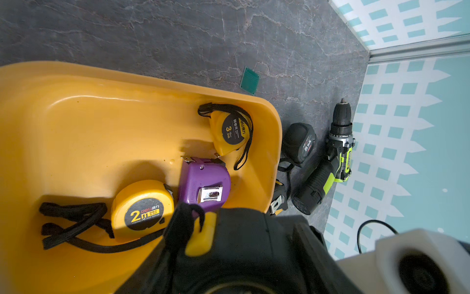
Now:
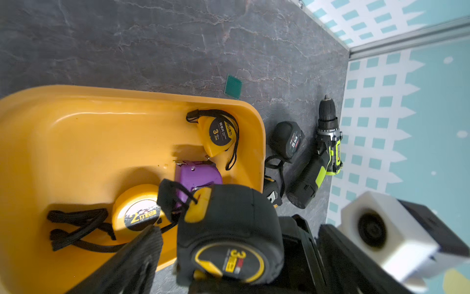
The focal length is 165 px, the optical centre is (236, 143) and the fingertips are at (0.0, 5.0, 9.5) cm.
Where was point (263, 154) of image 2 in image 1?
[277, 158]
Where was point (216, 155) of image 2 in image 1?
[226, 154]
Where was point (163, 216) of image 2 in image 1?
[166, 216]
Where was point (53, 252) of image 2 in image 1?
[44, 251]
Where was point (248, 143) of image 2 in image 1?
[261, 144]
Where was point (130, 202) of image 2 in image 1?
[132, 199]
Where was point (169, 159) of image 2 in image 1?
[176, 154]
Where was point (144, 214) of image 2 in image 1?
[147, 213]
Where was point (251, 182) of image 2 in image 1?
[261, 185]
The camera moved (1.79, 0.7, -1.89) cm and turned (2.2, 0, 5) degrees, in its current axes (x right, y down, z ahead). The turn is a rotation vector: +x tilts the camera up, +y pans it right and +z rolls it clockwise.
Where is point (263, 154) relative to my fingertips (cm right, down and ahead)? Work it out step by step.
Same point in image 1: (277, 158)
Lens distortion: small
Without the rotation = (277, 158) rotated by (-2.2, 0, -5) degrees = (279, 161)
Shift in x = 279 − 263 = 16 px
Pixels from centre = 279 − 236 = 43 px
Depth = (focal length × move right − pixels from centre × move ahead) ÷ shift = (165 × 1.79 − 43 × (-1.89)) ÷ 16 = (295.35 − (-81.27)) ÷ 16 = 376.62 ÷ 16 = 23.5 cm
Right of the camera = (x − centre x) × depth ÷ focal length = (263 − 236) × 23.5 ÷ 165 = 3.8 cm
Down from the camera = (y − centre y) × depth ÷ focal length = (154 − 143) × 23.5 ÷ 165 = 1.6 cm
Offset = (right, down, depth) − fingertips = (3.8, 1.6, 23.5) − (0.0, 5.0, 9.5) = (3.8, -3.4, 14.0) cm
Is that point where the fingertips would close? no
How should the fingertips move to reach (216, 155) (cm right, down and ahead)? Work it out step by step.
Same point in image 1: (226, 154)
Lens distortion: small
Without the rotation = (226, 154) rotated by (-2.2, 0, -5) degrees = (227, 161)
Shift in x = 227 − 216 = 11 px
Pixels from centre = 227 − 236 = -9 px
Depth = (focal length × move right − pixels from centre × move ahead) ÷ shift = (165 × 1.79 − (-9) × (-1.89)) ÷ 11 = (295.35 − 17.01) ÷ 11 = 278.34 ÷ 11 = 25.3 cm
Right of the camera = (x − centre x) × depth ÷ focal length = (216 − 236) × 25.3 ÷ 165 = -3.1 cm
Down from the camera = (y − centre y) × depth ÷ focal length = (155 − 143) × 25.3 ÷ 165 = 1.8 cm
Offset = (right, down, depth) − fingertips = (-3.1, 1.8, 25.3) − (0.0, 5.0, 9.5) = (-3.1, -3.2, 15.8) cm
Is that point where the fingertips would close? no
